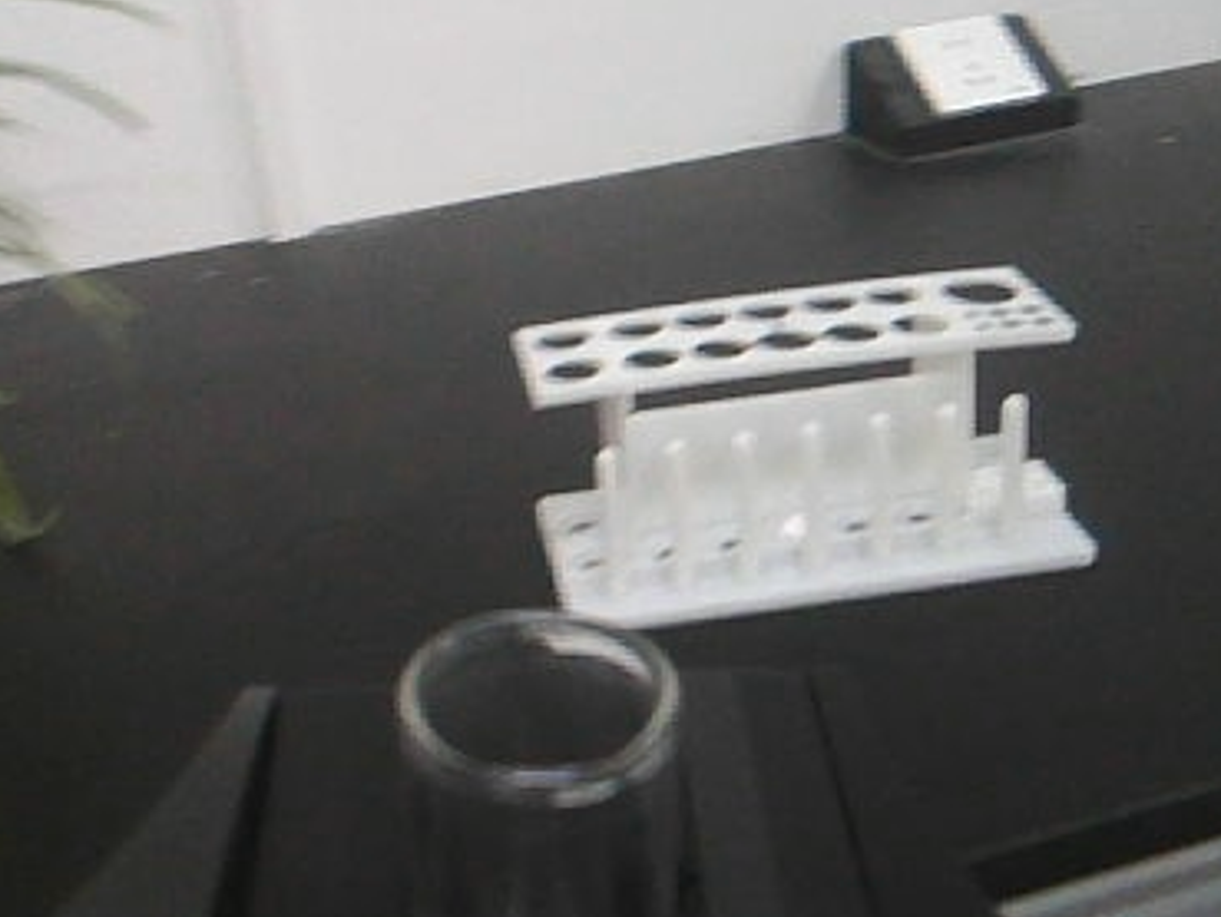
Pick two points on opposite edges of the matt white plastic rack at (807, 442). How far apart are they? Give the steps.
Physical size ≈ 13.7 cm
Endpoints: (787, 288), (829, 600)
Size in pixels = sqrt((829 - 787)^2 + (600 - 288)^2) = 315 px
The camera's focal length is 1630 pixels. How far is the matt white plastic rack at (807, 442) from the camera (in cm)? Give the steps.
Distance from the camera = focal length * physical size / size in pixels = 1630 * 13.7 / 315 = 70.9 cm
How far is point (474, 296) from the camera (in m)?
1.00
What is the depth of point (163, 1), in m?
1.05
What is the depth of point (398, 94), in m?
1.13
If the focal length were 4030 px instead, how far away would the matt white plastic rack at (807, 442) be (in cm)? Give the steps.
Distance from the camera = focal length * physical size / size in pixels = 4030 * 13.7 / 315 = 175.3 cm
